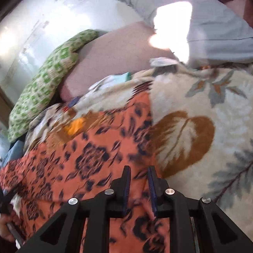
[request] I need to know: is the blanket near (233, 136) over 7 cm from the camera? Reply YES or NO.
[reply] YES.
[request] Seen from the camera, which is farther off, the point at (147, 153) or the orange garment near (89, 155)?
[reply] The orange garment near (89, 155) lies farther out.
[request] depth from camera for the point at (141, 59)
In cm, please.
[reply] It's 36 cm away.
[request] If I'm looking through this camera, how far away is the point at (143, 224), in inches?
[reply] Its depth is about 4 in.
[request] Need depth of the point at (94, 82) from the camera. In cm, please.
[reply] It's 43 cm away.
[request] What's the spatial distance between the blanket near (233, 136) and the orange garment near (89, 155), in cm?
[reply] It comes to 26 cm.
